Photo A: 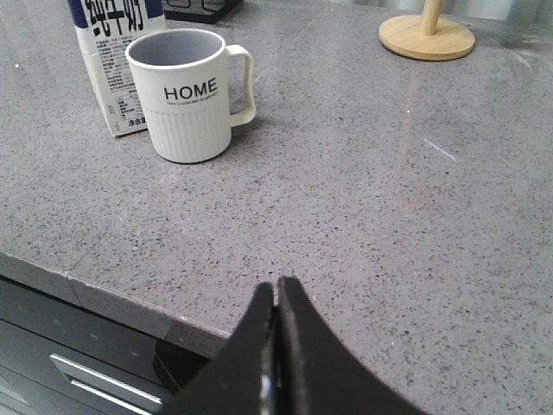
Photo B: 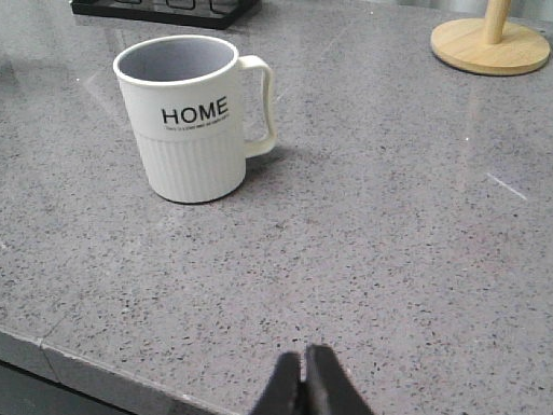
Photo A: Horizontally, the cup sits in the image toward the left.
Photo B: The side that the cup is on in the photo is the left.
